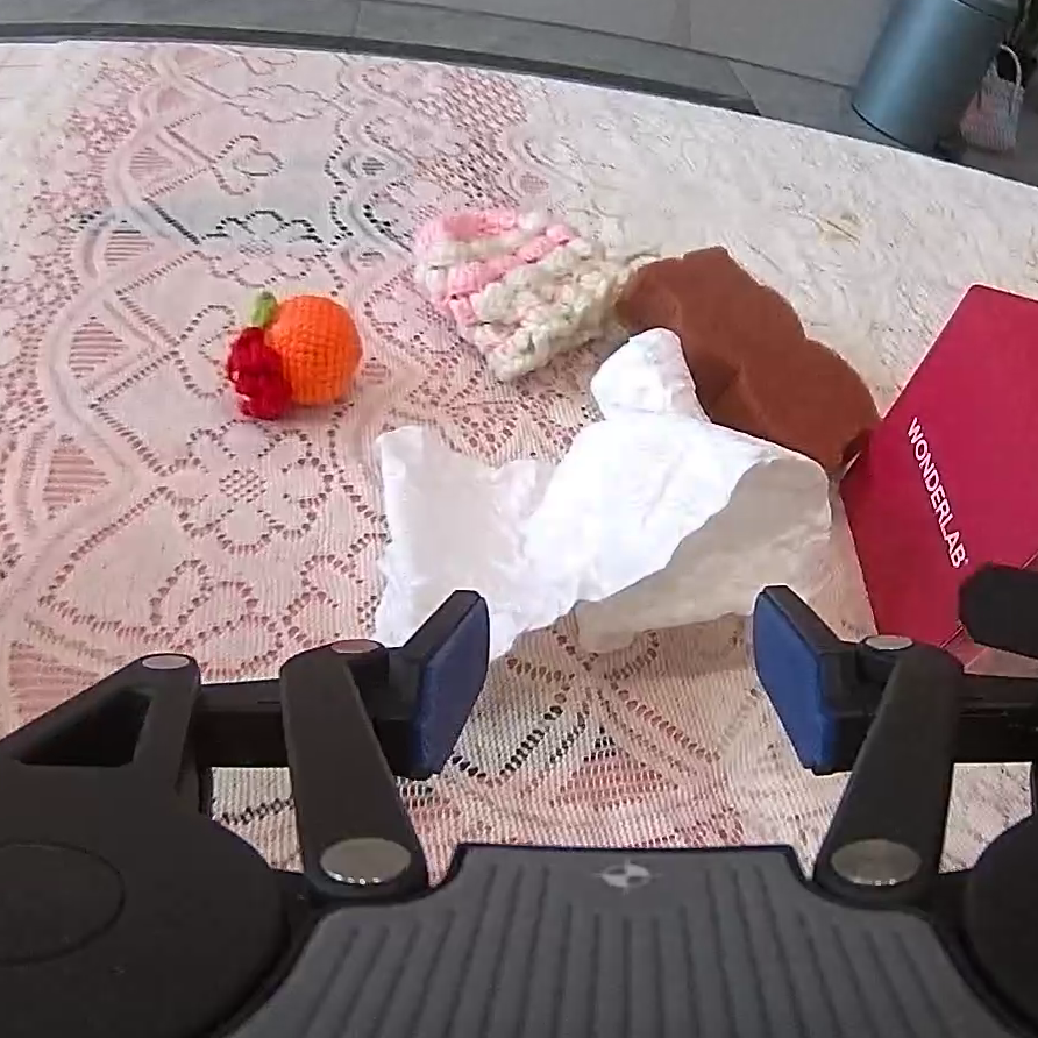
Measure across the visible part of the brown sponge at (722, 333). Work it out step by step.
Real size ~ 12.0 cm
Opposite edges: (650, 261), (850, 461)
Size in the image = sqrt((850 - 650)**2 + (461 - 261)**2) = 283 px
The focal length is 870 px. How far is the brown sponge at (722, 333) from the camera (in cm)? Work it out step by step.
Distance from the camera = focal length * real size / size in the image = 870 * 12.0 / 283 = 36.9 cm
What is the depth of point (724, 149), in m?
0.569
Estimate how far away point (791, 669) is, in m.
0.119
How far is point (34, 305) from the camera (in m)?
0.313
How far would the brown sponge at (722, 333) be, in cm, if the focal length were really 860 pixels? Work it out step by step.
Distance from the camera = focal length * real size / size in the image = 860 * 12.0 / 283 = 36.5 cm
